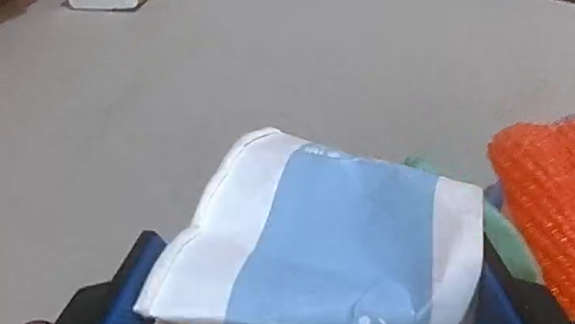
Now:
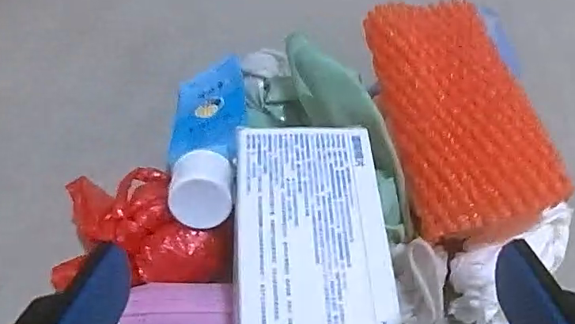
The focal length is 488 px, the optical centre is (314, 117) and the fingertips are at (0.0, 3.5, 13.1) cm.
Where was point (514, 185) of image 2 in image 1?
out of view
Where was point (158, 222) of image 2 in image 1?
out of view
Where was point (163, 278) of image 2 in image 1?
out of view
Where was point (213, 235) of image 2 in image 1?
out of view
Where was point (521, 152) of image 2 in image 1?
out of view
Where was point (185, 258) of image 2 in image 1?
out of view
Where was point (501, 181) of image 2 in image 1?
out of view
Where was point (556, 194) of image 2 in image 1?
out of view
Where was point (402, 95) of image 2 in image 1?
[548, 238]
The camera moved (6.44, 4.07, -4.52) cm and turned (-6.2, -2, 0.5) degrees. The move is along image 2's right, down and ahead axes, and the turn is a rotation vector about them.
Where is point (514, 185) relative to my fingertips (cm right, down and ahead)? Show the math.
Same point in image 1: out of view, so can't triangulate
Estimated depth ≈ 19.3 cm
Right of the camera ≈ 8.5 cm
Down from the camera ≈ 2.9 cm
From the fingertips = (right, down, depth) − fingertips = (8.5, 2.9, 19.3) − (0.0, 3.5, 13.1) = (8.5, -0.6, 6.2) cm
Would the fingertips close on that exact spot? no
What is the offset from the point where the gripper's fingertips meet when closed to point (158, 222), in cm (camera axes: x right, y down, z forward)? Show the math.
Same point in image 1: out of view, so can't triangulate
Estimated depth ≈ 20.6 cm
Right of the camera ≈ -7.0 cm
Down from the camera ≈ 4.7 cm
From the fingertips = (right, down, depth) − fingertips = (-7.0, 4.7, 20.6) − (0.0, 3.5, 13.1) = (-7.0, 1.2, 7.5) cm
Would the fingertips close on that exact spot? no
